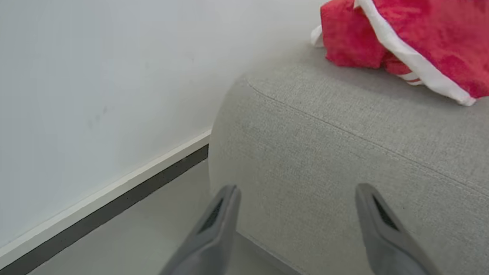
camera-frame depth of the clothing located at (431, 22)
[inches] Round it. About 11 inches
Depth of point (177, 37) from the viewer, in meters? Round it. About 0.55 meters
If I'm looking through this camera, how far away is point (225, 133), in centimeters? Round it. About 37 centimeters
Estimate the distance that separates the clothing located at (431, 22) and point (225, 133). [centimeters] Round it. About 26 centimeters
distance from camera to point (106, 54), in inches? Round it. About 18 inches
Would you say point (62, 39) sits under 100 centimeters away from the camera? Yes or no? Yes
